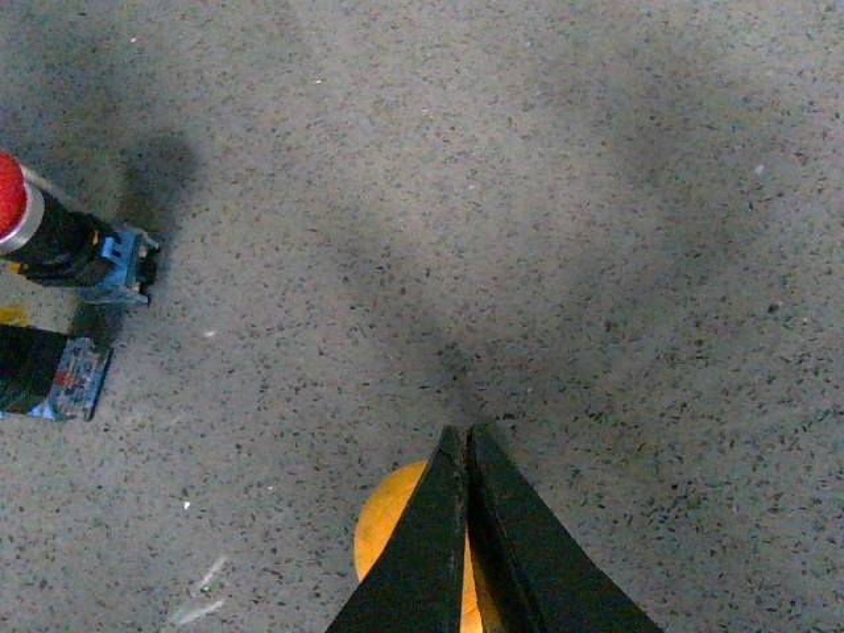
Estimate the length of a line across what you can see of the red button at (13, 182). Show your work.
True size: about 2.5 cm
Endpoints: (13, 158), (13, 227)
Size in pixels = 227 - 158 = 69 px
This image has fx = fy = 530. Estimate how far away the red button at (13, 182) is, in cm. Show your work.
Depth = focal length * true size / size in pixels = 530 * 2.5 / 69 = 19.2 cm
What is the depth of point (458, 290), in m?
0.220
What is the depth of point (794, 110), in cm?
21.5
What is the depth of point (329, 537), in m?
0.202
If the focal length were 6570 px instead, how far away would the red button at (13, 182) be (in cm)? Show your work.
Depth = focal length * true size / size in pixels = 6570 * 2.5 / 69 = 238.0 cm
